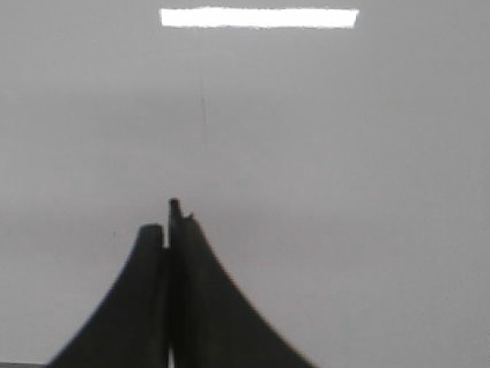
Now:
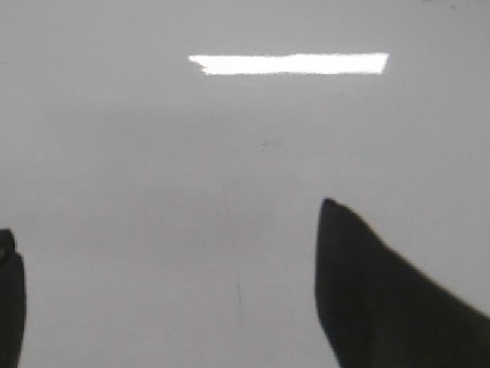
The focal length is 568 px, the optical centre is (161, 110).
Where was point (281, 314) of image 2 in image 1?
[251, 131]
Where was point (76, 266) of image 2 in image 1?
[7, 84]
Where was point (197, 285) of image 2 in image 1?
[152, 101]
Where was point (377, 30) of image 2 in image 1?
out of view
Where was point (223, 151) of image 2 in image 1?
out of view
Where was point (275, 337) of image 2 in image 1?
[243, 158]
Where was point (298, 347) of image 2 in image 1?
[270, 169]
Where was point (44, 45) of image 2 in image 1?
out of view
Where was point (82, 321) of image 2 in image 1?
[15, 148]
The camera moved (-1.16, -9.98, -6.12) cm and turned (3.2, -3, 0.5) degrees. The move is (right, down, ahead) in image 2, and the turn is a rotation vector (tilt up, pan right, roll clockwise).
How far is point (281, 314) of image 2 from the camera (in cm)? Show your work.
In image 1: (251, 131)
Lens distortion: small
With the camera's turn undone = (251, 131) rotated by (-3.2, 3, -0.5) degrees = (282, 162)
Shift in y = 162 − 314 = -152 px
Pixels from centre = 162 − 110 = 52 px
Depth = (focal length × move down − pixels from centre × move ahead) ÷ shift = (568 × (-9.98) − 52 × (-6.12)) ÷ (-152) = (-5668.64 − (-318.24)) ÷ (-152) = -5350.4 ÷ (-152) = 35.2 cm
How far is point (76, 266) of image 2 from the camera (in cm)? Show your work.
In image 1: (7, 84)
Lens distortion: small
With the camera's turn undone = (7, 84) rotated by (-3.2, 3, -0.5) degrees = (39, 117)
Shift in y = 117 − 266 = -149 px
Pixels from centre = 117 − 110 = 7 px
Depth = (focal length × move down − pixels from centre × move ahead) ÷ shift = (568 × (-9.98) − 7 × (-6.12)) ÷ (-149) = (-5668.64 − (-42.84)) ÷ (-149) = -5625.8 ÷ (-149) = 37.8 cm
